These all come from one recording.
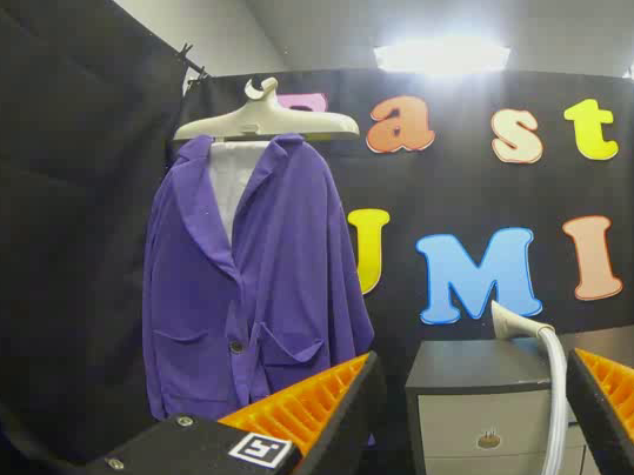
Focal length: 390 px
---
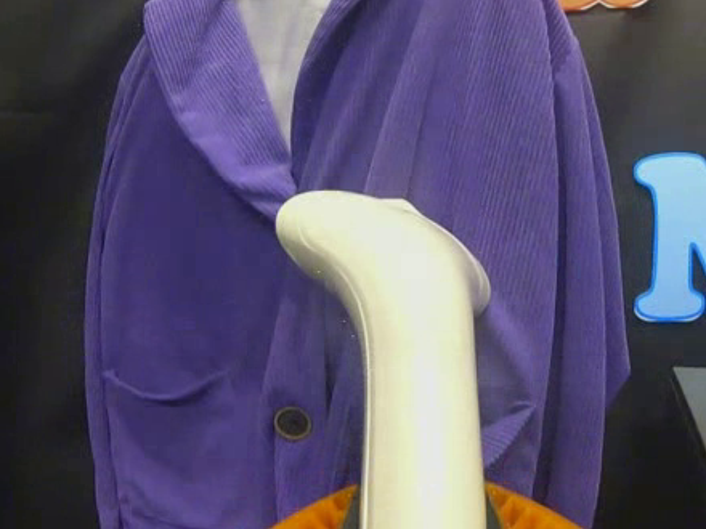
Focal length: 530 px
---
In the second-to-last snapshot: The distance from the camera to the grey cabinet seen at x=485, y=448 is 17.2 in.
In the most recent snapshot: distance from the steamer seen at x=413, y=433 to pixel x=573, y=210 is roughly 8.1 in
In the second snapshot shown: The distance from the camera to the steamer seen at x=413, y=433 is 4.4 in.
